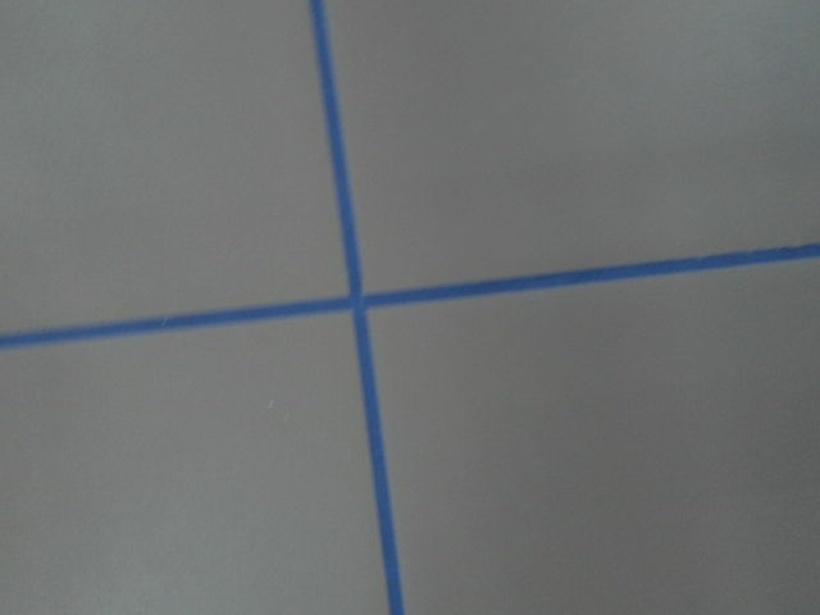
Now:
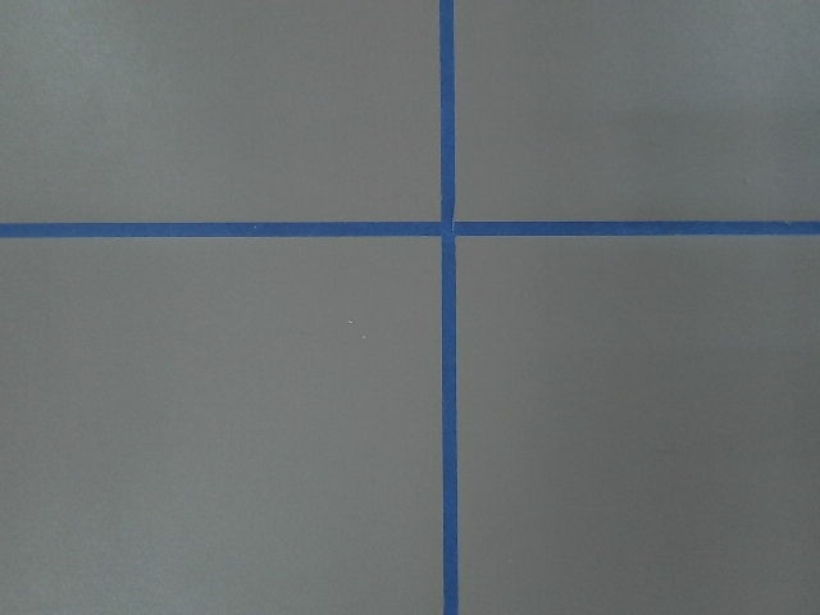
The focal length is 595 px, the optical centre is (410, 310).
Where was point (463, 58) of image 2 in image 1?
[353, 130]
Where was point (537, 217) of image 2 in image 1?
[444, 279]
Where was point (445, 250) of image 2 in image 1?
[357, 322]
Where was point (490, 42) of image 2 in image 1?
[378, 111]
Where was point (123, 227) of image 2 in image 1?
[39, 335]
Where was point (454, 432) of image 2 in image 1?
[386, 500]
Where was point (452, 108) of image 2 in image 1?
[349, 180]
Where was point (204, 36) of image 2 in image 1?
[96, 138]
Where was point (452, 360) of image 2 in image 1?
[377, 430]
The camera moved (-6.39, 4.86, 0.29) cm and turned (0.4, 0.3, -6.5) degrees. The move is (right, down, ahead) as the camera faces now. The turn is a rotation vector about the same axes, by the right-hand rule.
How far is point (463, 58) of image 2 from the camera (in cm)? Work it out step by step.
Match in image 1: (353, 130)
Lens distortion: small
Without the rotation = (353, 130) rotated by (-0.4, -0.3, 6.5) degrees = (370, 129)
Parallax in x = 370 − 463 = -93 px
Pixels from centre = 370 − 410 = -40 px
Depth = (focal length × move right − pixels from centre × move ahead) / parallax = (595 × (-6.39) − (-40) × 0.29) / (-93) = (-3802.05 − (-11.6)) / (-93) = -3790.45 / (-93) = 40.8 cm
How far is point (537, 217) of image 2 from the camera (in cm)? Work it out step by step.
Match in image 1: (444, 279)
Lens distortion: small
Without the rotation = (444, 279) rotated by (-0.4, -0.3, 6.5) degrees = (444, 287)
Parallax in x = 444 − 537 = -93 px
Pixels from centre = 444 − 410 = 34 px
Depth = (focal length × move right − pixels from centre × move ahead) / parallax = (595 × (-6.39) − 34 × 0.29) / (-93) = (-3802.05 − 9.86) / (-93) = -3811.91 / (-93) = 41.0 cm
